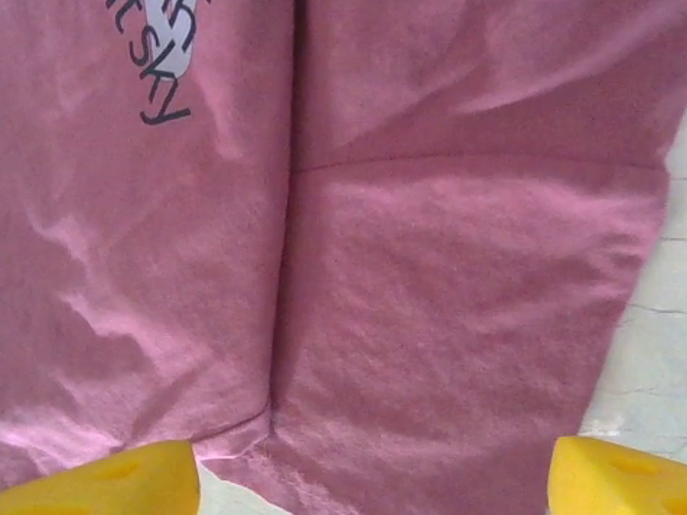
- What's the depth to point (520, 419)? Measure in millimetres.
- about 177 millimetres
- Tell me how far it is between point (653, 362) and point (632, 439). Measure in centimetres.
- about 2.5 centimetres
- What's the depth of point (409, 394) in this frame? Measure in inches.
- about 7.5 inches
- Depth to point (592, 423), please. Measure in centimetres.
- about 17.0 centimetres
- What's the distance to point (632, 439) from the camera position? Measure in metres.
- about 0.166 metres
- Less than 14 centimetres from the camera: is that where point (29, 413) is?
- no
